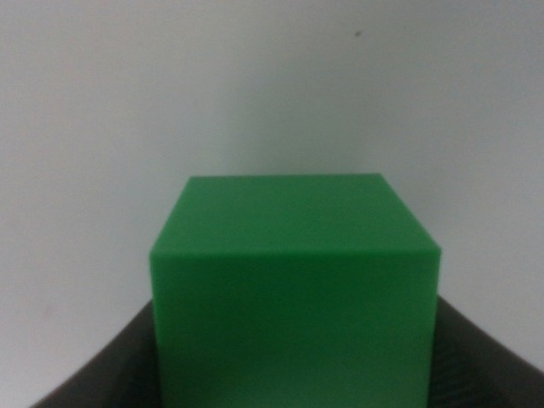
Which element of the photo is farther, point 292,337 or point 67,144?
point 67,144

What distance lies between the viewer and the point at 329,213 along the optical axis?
0.373 ft

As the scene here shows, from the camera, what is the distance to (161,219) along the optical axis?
0.170m

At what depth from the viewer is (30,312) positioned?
0.588ft

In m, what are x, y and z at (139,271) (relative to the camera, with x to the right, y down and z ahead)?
(-0.045, 0.023, 0.175)

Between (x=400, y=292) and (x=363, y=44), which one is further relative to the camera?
(x=363, y=44)

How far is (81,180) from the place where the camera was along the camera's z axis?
0.166 meters

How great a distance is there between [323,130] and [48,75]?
0.085 metres

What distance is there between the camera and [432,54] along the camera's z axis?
155 mm

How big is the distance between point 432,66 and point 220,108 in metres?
0.066

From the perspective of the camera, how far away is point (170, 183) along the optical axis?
166 mm

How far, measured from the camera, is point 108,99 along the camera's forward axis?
15.8 centimetres

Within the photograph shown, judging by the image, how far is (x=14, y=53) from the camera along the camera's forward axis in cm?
15.4

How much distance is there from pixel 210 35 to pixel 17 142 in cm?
6.9

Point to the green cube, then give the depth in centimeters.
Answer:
(295, 282), 9.5 centimeters

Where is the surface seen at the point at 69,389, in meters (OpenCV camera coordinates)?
(-0.032, 0.029, 0.081)

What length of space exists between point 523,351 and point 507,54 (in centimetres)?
10.4

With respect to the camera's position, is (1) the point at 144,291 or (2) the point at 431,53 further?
(1) the point at 144,291
